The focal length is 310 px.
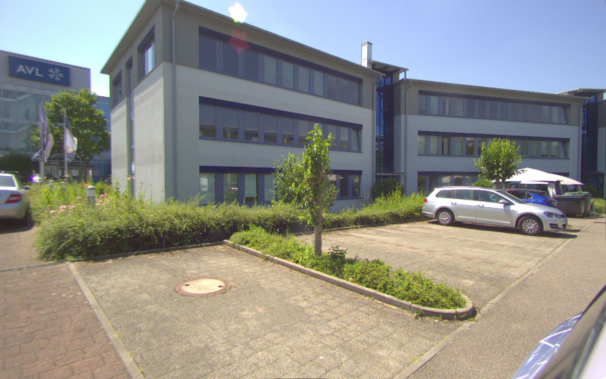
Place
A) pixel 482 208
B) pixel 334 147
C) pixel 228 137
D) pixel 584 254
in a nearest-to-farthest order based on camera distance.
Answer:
pixel 584 254 → pixel 482 208 → pixel 228 137 → pixel 334 147

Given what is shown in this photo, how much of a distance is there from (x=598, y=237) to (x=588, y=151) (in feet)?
100.0

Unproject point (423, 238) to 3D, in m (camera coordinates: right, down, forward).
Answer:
(3.42, 1.40, 8.63)

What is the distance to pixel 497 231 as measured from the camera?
10.5 metres

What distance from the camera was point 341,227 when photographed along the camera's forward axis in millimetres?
9840

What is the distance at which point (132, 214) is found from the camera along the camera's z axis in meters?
6.47

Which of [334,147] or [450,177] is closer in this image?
[334,147]

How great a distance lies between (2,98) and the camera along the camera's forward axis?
35.4m

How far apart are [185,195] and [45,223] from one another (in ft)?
27.6

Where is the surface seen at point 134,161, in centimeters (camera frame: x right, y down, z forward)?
(-950, -133, 1813)

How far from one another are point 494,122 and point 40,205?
3118 centimetres

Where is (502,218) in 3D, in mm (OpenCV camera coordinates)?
(6851, 1042, 10547)

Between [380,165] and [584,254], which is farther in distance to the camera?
[380,165]

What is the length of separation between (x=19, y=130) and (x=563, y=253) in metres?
49.2

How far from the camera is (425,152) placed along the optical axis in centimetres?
2579

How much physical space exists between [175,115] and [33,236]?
30.9 feet

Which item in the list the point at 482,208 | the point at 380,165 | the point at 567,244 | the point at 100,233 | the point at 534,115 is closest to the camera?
the point at 100,233

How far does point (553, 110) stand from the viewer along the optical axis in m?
29.5

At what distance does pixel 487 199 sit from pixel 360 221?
4.52m

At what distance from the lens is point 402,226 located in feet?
35.8

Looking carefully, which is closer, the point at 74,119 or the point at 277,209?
the point at 277,209

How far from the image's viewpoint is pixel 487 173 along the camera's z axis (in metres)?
13.4

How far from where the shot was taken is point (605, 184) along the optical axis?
30659mm
